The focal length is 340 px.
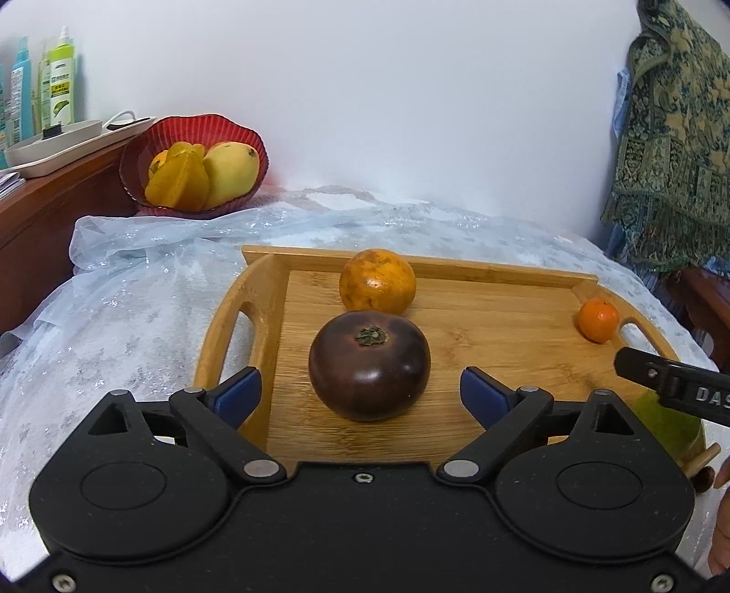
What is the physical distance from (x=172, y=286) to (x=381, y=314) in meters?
0.195

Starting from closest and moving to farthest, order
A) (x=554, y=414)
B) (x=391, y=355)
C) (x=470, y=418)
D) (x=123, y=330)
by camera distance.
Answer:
(x=554, y=414) → (x=391, y=355) → (x=470, y=418) → (x=123, y=330)

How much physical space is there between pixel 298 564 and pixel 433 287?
0.277 meters

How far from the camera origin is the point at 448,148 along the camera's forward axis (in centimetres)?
57.9

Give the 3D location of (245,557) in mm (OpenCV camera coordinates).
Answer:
(-18, 41, 37)

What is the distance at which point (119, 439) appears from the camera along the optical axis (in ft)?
0.191

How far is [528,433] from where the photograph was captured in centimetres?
7.4

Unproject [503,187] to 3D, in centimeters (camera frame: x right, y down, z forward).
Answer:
(28.1, -20.2, 62.5)

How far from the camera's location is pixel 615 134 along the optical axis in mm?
545

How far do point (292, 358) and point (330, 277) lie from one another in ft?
0.320

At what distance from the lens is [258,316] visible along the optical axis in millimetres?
224

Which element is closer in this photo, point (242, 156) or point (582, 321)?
point (582, 321)

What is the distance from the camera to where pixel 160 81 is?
45.9 centimetres

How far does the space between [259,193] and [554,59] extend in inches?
24.11

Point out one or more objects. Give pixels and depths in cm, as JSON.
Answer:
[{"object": "tray", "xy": [479, 329], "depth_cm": 26.2}, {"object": "mango", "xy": [231, 174], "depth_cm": 38.8}]

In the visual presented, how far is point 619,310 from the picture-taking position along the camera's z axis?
0.907ft

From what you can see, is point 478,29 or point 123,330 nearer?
point 123,330

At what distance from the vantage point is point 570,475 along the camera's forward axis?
1.99 inches
